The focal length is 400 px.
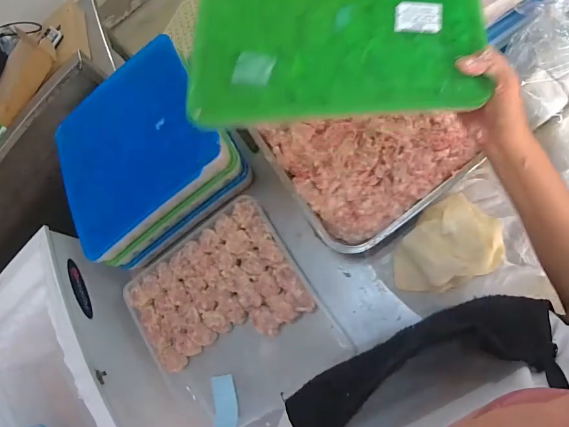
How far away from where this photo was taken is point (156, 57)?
616mm

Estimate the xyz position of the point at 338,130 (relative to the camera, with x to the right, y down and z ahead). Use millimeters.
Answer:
(75, -118, 554)

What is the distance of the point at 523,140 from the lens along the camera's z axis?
0.31 meters

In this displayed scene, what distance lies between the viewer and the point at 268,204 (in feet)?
2.06

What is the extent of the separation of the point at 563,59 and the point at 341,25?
39.5cm

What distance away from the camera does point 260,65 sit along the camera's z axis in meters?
0.37

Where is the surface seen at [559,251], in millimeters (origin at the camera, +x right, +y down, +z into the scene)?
(264, 45, 323)

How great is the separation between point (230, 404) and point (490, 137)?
1.729 ft

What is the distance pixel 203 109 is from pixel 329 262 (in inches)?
12.14

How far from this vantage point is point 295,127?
0.58 metres

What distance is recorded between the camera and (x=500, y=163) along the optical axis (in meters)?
0.34

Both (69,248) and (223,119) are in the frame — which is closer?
(223,119)

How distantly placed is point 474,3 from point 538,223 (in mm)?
226

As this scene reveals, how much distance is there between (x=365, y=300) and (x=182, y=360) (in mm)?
313

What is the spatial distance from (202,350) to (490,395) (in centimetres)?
49.2

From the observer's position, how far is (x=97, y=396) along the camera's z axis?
573mm

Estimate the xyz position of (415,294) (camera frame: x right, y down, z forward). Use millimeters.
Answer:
(178, 115, 530)

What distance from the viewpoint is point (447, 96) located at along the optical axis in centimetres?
31.9

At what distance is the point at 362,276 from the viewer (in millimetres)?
573
